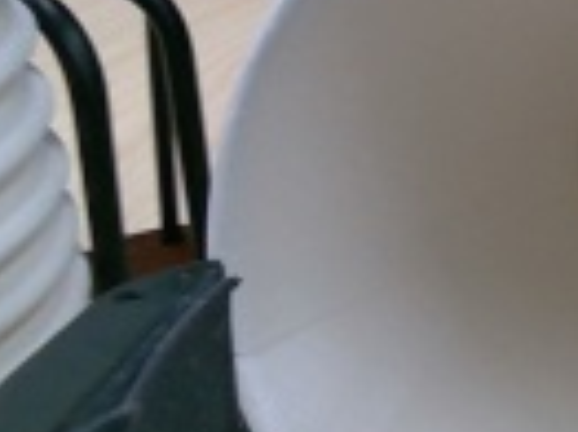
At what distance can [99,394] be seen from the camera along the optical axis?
2.85 inches

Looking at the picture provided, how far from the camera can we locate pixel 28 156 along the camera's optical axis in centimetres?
16.8

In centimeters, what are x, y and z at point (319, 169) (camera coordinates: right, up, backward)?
(0.3, 0.5, -9.9)

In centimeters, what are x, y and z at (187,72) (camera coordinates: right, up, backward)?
(-2.0, 3.0, -21.3)

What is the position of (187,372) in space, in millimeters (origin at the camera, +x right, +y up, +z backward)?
(-8, -13, -81)

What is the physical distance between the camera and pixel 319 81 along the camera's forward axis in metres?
0.094

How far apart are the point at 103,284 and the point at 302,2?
12.6 centimetres

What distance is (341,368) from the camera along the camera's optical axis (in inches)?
3.96

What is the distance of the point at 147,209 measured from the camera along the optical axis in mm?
383

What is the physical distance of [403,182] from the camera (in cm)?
10.5

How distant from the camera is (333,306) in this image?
102 mm

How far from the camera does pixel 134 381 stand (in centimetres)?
7.4

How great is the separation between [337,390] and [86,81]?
0.338 feet

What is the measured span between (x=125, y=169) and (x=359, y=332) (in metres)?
0.321

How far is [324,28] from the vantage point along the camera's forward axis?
0.090 meters

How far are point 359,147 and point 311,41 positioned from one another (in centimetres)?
1.4
